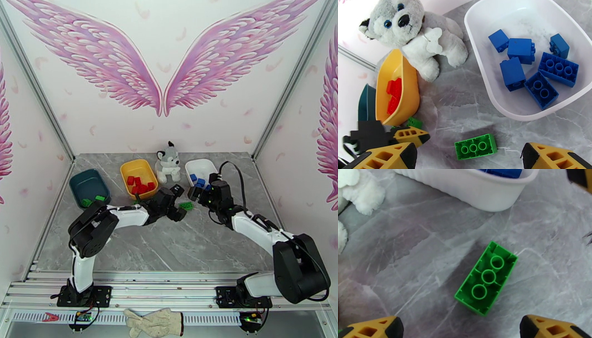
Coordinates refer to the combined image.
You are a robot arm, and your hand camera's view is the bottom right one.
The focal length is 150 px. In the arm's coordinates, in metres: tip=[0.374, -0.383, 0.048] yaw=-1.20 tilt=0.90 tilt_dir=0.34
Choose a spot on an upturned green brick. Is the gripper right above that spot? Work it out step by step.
Upturned green brick: pixel (486, 279)
Where the gripper would land: (462, 321)
Offset right in the picture ≈ 0.020 m
Offset up in the picture ≈ 0.040 m
Picture right, in the arm's axes = (cos(yaw), sin(yaw)) = (cos(-1.20), sin(-1.20)) = (0.362, -0.932)
Picture up, in the arm's axes = (-sin(yaw), cos(yaw)) = (0.932, 0.362)
Move = offset right × picture right + offset up × picture up = 0.020 × (0.362, -0.932) + 0.040 × (0.932, 0.362) = (0.045, -0.004) m
Goal = tip + move = (0.374, -0.383) + (0.045, -0.004) = (0.419, -0.387) m
Length of the move = √(0.045² + (-0.004)²) = 0.045 m
Lined up (within 0.02 m)? 0.045 ≥ 0.02, so no
